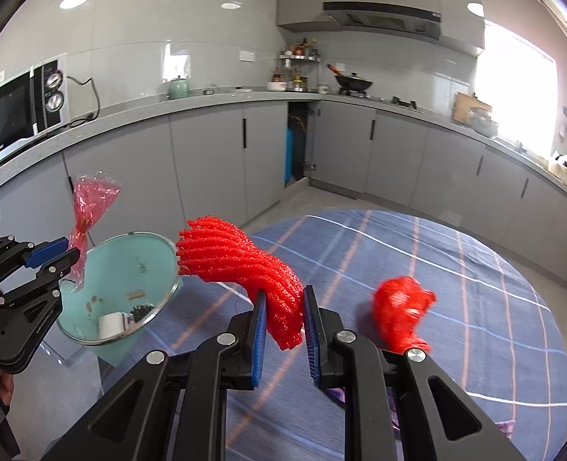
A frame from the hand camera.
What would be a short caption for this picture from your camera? Robot tidying up in a grey kitchen
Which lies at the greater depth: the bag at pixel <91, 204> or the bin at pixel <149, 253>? bin
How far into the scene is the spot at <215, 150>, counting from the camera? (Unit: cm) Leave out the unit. 95.1
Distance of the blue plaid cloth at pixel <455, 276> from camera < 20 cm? No
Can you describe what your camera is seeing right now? My black gripper is holding a crinkled red item over a table with a blue plaid cloth, with a pale green bin to the left and a kitchen with grey cabinets behind.
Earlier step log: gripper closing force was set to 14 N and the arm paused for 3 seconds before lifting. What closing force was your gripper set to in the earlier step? It was set to 14 N.
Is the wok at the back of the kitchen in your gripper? No, the wok is on the counter at the back.
